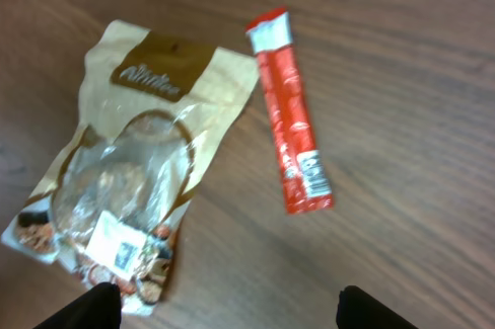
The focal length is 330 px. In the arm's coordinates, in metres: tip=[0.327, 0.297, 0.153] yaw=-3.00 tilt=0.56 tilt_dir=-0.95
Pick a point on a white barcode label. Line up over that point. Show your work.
White barcode label: at (316, 183)
Where the gripper would land: (289, 240)
Error right in the picture: about 0.020 m
Error up in the picture: about 0.042 m
Picture right, in the arm's axes = (cos(yaw), sin(yaw)) = (cos(-3.00), sin(-3.00)) = (-0.990, -0.141)
Picture up, in the arm's axes = (-sin(yaw), cos(yaw)) = (0.141, -0.990)
Move = error right * picture right + error up * picture up = 0.020 * (-0.990, -0.141) + 0.042 * (0.141, -0.990) = (-0.014, -0.044) m
Target = tip + move = (0.327, 0.297) + (-0.014, -0.044) = (0.313, 0.253) m
Distance to move = sqrt((-0.014)^2 + (-0.044)^2) = 0.046 m
Lined up before the move (within 0.02 m)? 0.046 >= 0.02, so no
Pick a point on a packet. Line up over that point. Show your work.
Packet: at (167, 86)
Where the gripper would land: (289, 240)
Error right in the picture: about -0.092 m
Error up in the picture: about 0.118 m
Picture right, in the arm's axes = (cos(yaw), sin(yaw)) = (cos(-3.00), sin(-3.00)) = (-0.990, -0.141)
Picture up, in the arm's axes = (-sin(yaw), cos(yaw)) = (0.141, -0.990)
Move = error right * picture right + error up * picture up = -0.092 * (-0.990, -0.141) + 0.118 * (0.141, -0.990) = (0.108, -0.104) m
Target = tip + move = (0.327, 0.297) + (0.108, -0.104) = (0.435, 0.193) m
Distance to move = sqrt(0.108^2 + (-0.104)^2) = 0.150 m
Lined up before the move (within 0.02 m)? 0.150 >= 0.02, so no
